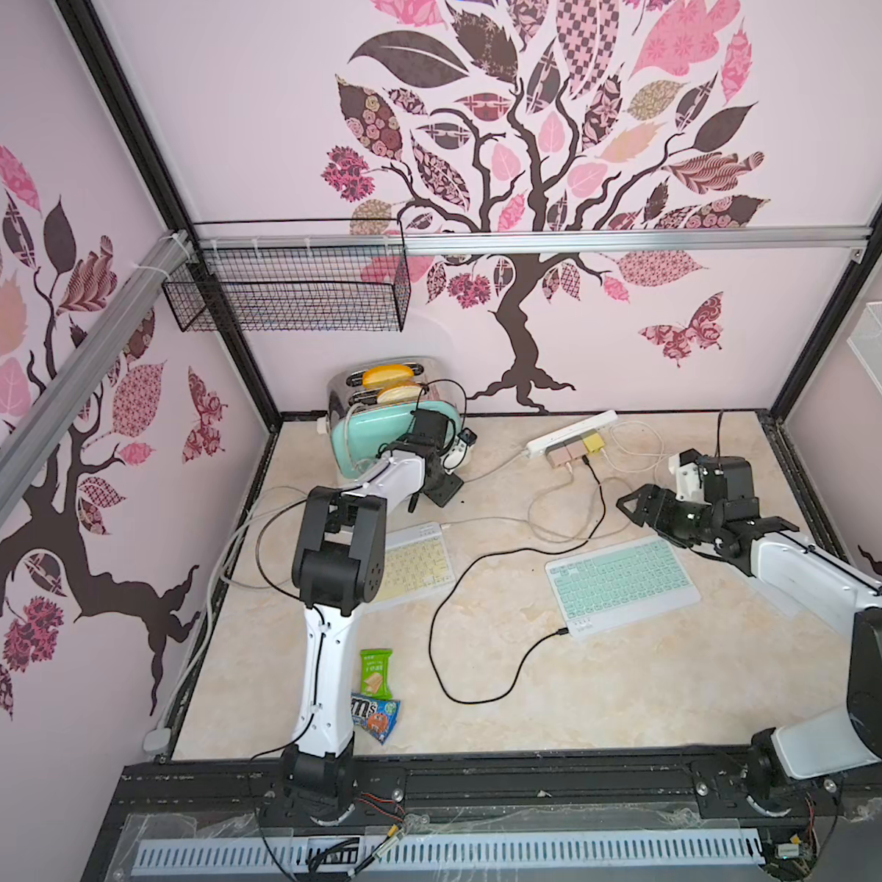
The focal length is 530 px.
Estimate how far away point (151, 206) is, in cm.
85.7
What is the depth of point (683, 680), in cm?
85.8
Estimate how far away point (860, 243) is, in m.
0.942
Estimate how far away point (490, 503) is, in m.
1.085
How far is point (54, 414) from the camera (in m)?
0.632
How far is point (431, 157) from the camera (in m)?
0.854
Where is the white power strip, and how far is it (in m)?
(536, 449), 1.130 m
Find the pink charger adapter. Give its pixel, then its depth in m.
(561, 457), 1.131 m
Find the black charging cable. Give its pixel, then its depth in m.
(592, 472), 1.130 m
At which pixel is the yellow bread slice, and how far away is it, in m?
(384, 375), 1.025 m
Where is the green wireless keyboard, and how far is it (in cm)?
(597, 590), 95.4 cm
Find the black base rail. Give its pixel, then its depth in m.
(679, 787), 0.769 m
